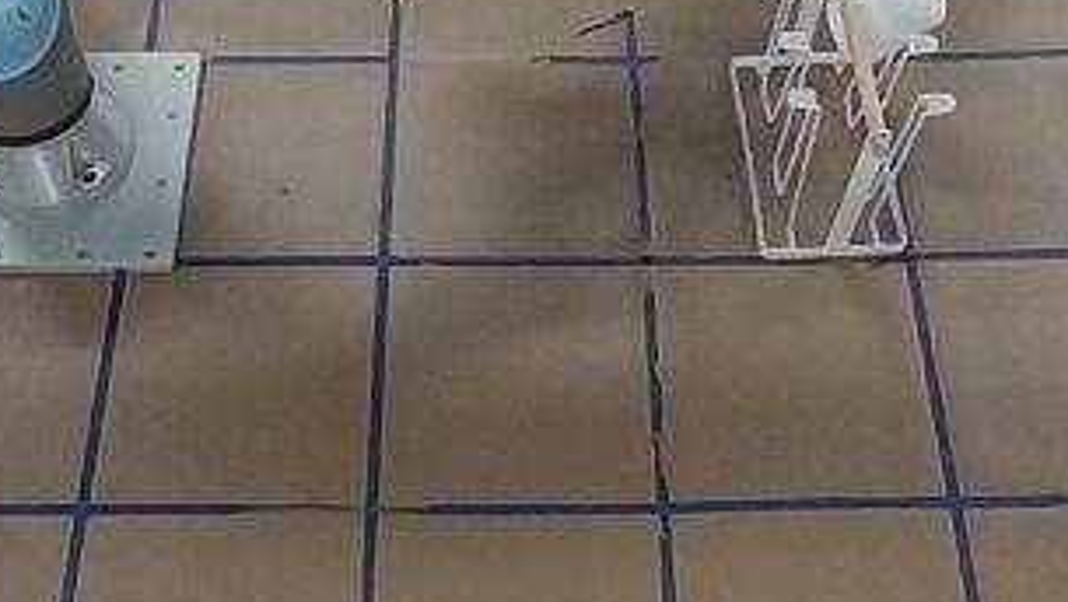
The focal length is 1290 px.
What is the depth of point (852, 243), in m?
1.179
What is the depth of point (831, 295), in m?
1.155
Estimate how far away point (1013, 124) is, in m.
1.248
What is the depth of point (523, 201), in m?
1.217
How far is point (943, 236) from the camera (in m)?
1.185
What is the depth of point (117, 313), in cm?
115.7
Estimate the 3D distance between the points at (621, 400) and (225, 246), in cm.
39.0
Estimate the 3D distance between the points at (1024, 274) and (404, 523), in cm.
59.7
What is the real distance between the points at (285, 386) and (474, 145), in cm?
30.4
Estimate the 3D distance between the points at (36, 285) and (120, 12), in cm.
32.9
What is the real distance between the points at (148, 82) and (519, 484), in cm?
55.5
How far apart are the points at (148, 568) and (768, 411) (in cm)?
52.9
